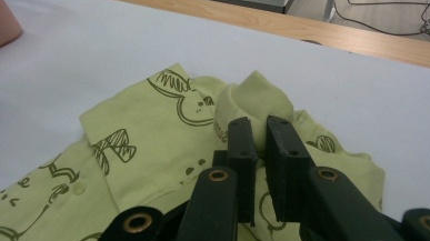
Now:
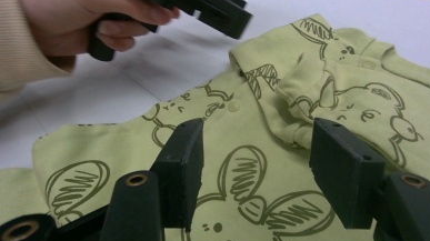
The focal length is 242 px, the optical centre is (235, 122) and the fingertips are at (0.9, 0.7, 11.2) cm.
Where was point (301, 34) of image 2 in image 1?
[157, 90]
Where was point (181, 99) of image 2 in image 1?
[17, 187]
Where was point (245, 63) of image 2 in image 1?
[93, 133]
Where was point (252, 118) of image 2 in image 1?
[101, 198]
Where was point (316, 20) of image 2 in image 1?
[174, 71]
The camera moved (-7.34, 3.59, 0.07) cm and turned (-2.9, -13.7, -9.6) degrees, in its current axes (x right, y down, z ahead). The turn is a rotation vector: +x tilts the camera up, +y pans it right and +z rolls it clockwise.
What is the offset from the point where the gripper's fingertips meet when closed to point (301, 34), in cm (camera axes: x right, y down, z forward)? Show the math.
Same point in image 1: (157, 90)
Lens distortion: small
Corrected for the turn = (157, 90) rotated by (2.9, 13.7, 9.6) degrees = (224, 72)
Shift in x = 224 - 301 = -77 px
Pixels from centre = 224 - 235 = -11 px
Depth = (focal length * move right - pixels from centre * move ahead) / shift = (242 * (-7.34) - (-11) * 0.07) / (-77) = (-1776.28 - (-0.77)) / (-77) = -1775.51 / (-77) = 23.1 cm
Right of the camera = (x - centre x) * depth / focal length = (301 - 235) * 23.1 / 242 = 6.3 cm
Down from the camera = (y - centre y) * depth / focal length = (34 - 122) * 23.1 / 242 = -8.4 cm
Offset = (right, down, depth) - fingertips = (6.3, -8.4, 23.1) - (0.9, 0.7, 11.2) = (5.4, -9.1, 11.9) cm
Would the fingertips close on that exact spot? no
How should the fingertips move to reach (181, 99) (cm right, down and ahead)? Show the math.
Same point in image 1: (17, 187)
Lens distortion: small
Corrected for the turn = (17, 187) rotated by (2.9, 13.7, 9.6) degrees = (100, 138)
Shift in x = 100 - 181 = -81 px
Pixels from centre = 100 - 235 = -135 px
Depth = (focal length * move right - pixels from centre * move ahead) / shift = (242 * (-7.34) - (-135) * 0.07) / (-81) = (-1776.28 - (-9.45)) / (-81) = -1766.83 / (-81) = 21.8 cm
Right of the camera = (x - centre x) * depth / focal length = (181 - 235) * 21.8 / 242 = -4.9 cm
Down from the camera = (y - centre y) * depth / focal length = (99 - 122) * 21.8 / 242 = -2.1 cm
Offset = (right, down, depth) - fingertips = (-4.9, -2.1, 21.8) - (0.9, 0.7, 11.2) = (-5.8, -2.8, 10.6) cm
Would the fingertips close on that exact spot? no
